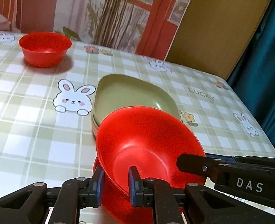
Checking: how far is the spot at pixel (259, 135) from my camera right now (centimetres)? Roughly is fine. 46
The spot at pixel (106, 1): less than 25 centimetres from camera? no
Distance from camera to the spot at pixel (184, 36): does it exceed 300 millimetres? yes
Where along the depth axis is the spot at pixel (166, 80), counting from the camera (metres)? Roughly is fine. 0.48
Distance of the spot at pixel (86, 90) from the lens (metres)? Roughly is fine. 0.34
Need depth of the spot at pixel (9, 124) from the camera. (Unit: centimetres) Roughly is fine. 23
